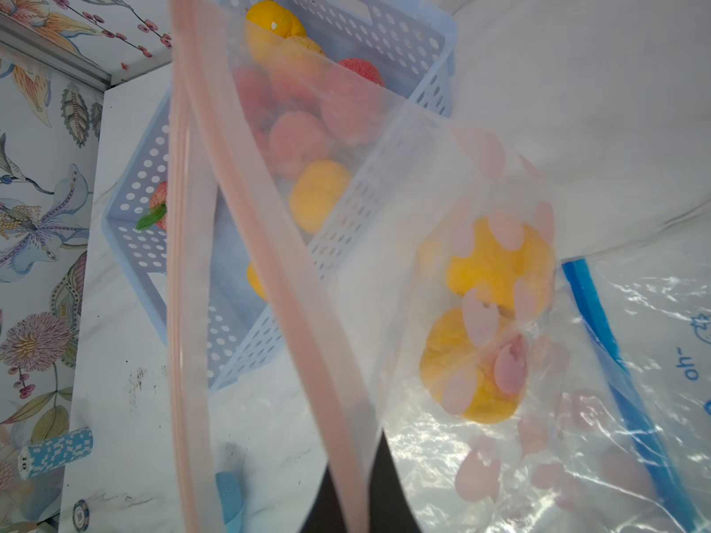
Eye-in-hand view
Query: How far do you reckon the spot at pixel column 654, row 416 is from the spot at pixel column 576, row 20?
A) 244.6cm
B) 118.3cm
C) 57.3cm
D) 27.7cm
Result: D)
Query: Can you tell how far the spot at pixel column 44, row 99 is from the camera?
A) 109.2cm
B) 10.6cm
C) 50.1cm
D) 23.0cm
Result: C)
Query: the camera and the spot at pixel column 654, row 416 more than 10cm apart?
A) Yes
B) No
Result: A)
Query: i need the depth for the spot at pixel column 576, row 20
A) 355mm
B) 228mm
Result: B)
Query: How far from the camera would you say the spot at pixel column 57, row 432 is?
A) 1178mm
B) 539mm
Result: B)
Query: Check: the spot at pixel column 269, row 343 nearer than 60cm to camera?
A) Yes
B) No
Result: A)
